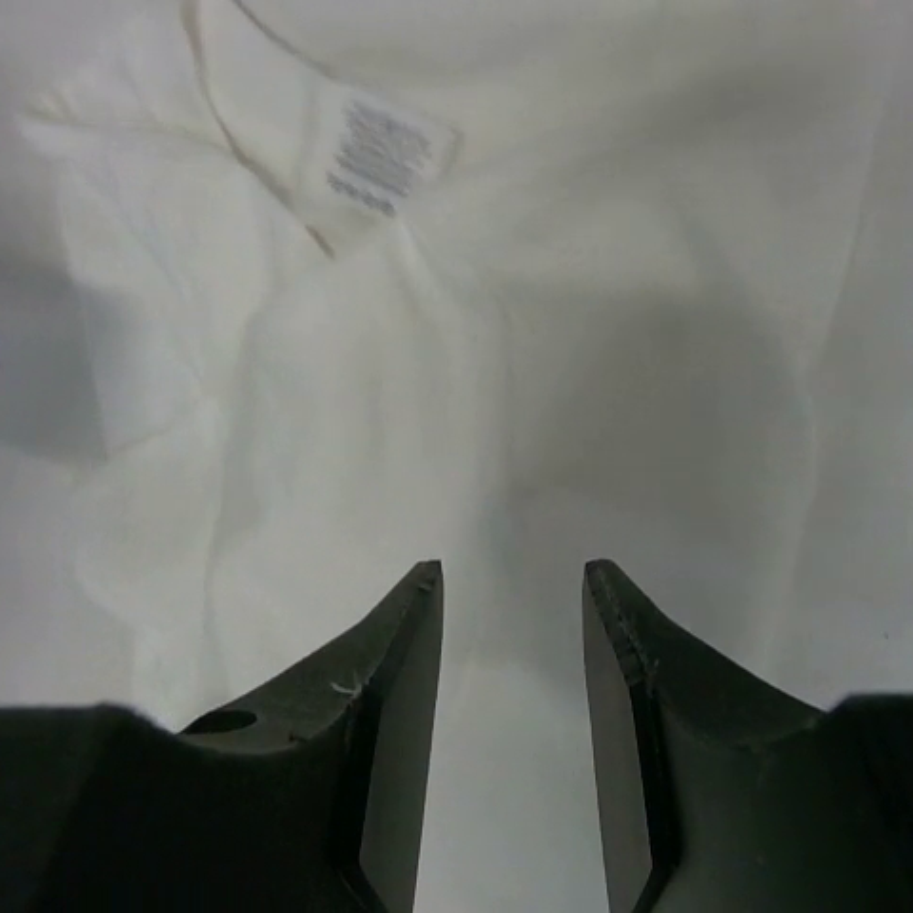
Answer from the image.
From the tips of the fingers, how far forward along the approach axis is the small label at (383, 151), in inches? Roughly is fine. 4 in
Is the small label at (383, 151) to the gripper's left or to its right? Left
